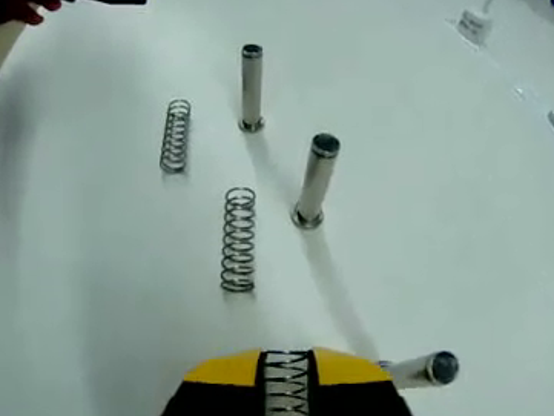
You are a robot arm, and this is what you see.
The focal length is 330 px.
Compare the depth of the pin at 424,369 and the surface at 152,168; which is closer to the camera? the pin at 424,369
which one closer to camera, the surface at 329,135 or the surface at 303,263? the surface at 329,135
In three-dimensional space, how far apart are the pin at 424,369 and the surface at 389,117? 18.5 centimetres
Report the depth value at the surface at 505,158. 21.3 centimetres
What's the straight distance from the surface at 329,135 over to the surface at 505,158? 18.7 centimetres
What's the camera depth reading for the surface at 157,89? 22.5 centimetres
The surface at 157,89 and the surface at 419,206: distance? 20.5 centimetres
